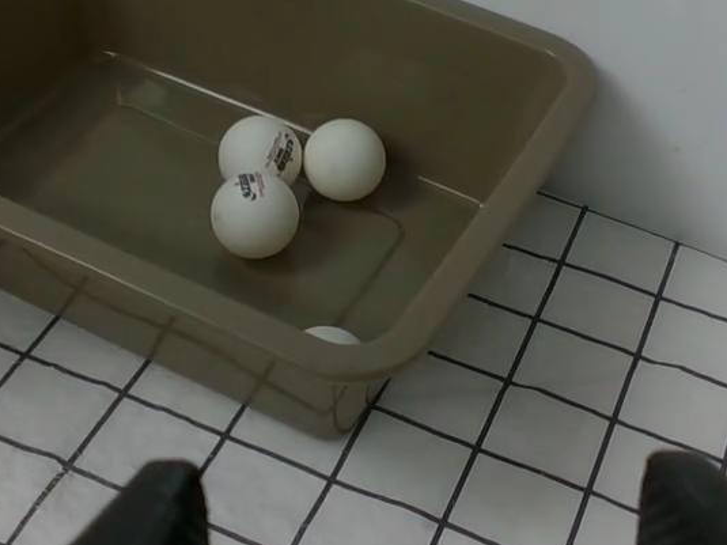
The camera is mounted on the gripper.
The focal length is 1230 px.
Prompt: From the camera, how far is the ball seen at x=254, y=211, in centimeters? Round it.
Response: 55 cm

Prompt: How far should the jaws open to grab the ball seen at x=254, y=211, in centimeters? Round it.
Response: 4 cm

